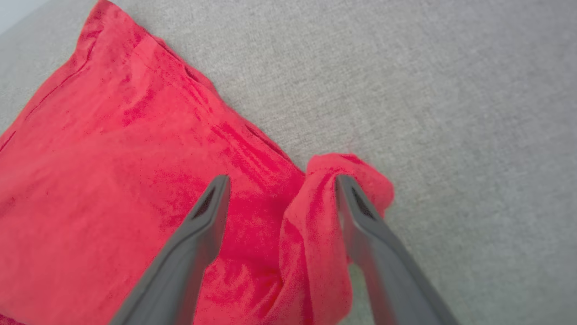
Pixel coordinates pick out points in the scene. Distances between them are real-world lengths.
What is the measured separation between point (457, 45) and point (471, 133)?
0.05 metres

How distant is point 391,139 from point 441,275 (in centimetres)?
6.7

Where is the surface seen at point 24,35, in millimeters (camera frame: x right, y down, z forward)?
(-330, -159, 312)

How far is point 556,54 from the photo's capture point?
13.6cm

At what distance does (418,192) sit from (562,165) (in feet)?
0.21

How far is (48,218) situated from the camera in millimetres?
166

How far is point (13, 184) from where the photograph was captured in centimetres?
17.6

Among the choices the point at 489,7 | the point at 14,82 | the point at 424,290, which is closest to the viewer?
the point at 424,290

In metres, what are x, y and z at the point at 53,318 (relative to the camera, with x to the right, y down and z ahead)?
(-0.136, 0.090, 0.143)

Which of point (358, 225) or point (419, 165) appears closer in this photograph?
point (358, 225)

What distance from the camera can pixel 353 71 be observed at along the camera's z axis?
6.17 inches

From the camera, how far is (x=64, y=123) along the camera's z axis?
204 millimetres

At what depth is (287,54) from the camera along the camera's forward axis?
17.1cm

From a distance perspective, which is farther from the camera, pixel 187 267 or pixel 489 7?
pixel 489 7

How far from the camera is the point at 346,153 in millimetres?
141

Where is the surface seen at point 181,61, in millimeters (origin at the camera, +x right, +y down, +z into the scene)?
(-77, -73, 192)

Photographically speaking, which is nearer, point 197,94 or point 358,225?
point 358,225

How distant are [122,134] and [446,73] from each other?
0.20 meters

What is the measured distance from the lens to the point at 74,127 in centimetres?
19.9

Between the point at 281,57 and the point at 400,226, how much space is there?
12.1 centimetres

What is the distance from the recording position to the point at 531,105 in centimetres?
13.1

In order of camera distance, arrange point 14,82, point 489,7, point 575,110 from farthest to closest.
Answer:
point 14,82 > point 489,7 > point 575,110

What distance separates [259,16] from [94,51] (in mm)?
151
